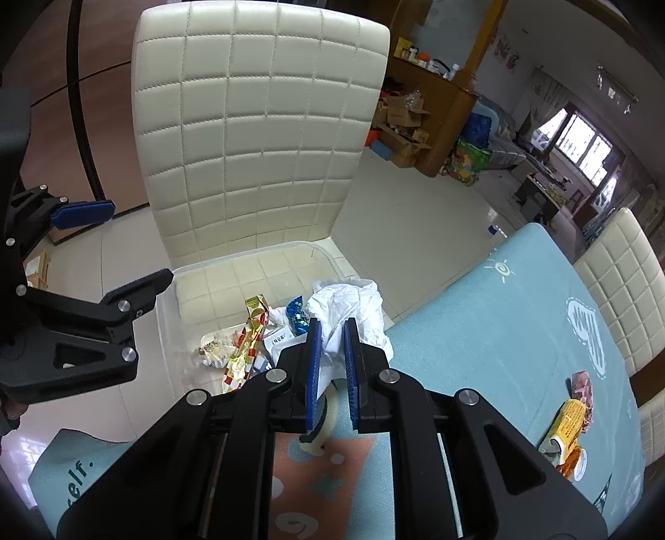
Prompt: Nearer to camera: the crumpled white tissue @ 353,303, or the teal tablecloth @ 499,333? Use a full sentence.
Response: In this photo, of the crumpled white tissue @ 353,303 and the teal tablecloth @ 499,333, the one closer to the camera is the crumpled white tissue.

Prompt: What depth does the camera see the spot at 478,91 at? Use a full sentence.
Response: The distance between the lens and the spot at 478,91 is 270 cm.

Prompt: Give me the direct distance from the teal tablecloth @ 499,333 to the crumpled white tissue @ 353,303. Use a full sentence.
Response: The teal tablecloth @ 499,333 and the crumpled white tissue @ 353,303 are 17 cm apart.

Prompt: Which one is less deep in the scene, the spot at 309,355 or the spot at 179,72? Use a full sentence.
Response: Between the spot at 309,355 and the spot at 179,72, the lens is nearest to the spot at 309,355.

Prompt: Pick the nearer of the spot at 471,336 and the spot at 379,67. Use a full sentence.
Response: Comparing how far the spot at 471,336 and the spot at 379,67 are from the camera, the nearer is the spot at 471,336.

Prompt: What distance is the spot at 140,156 from the camera at? Use a full sentence.
Response: The photo places the spot at 140,156 at a depth of 26 cm.

